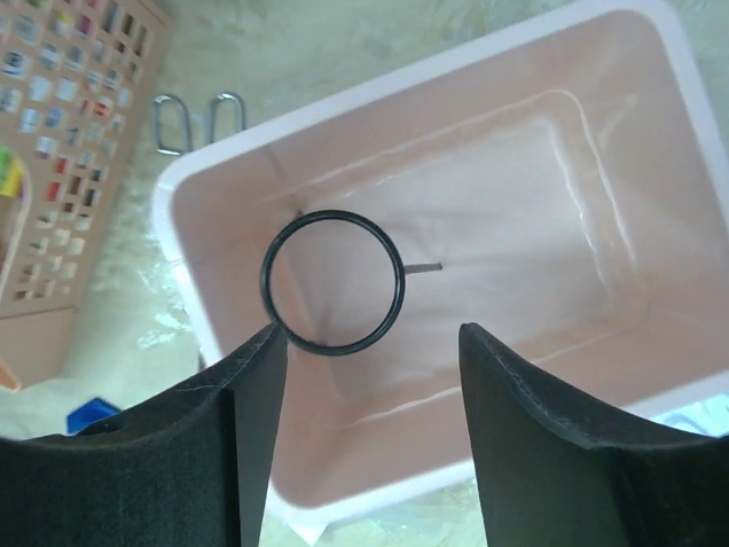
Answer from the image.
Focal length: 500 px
Prompt: Can the camera see the pink tub right now?
Response: Yes

Prompt: Any idea how far the surface at (88, 272) is from the surface at (444, 34)? In centimetres, please.
Response: Approximately 35.2 centimeters

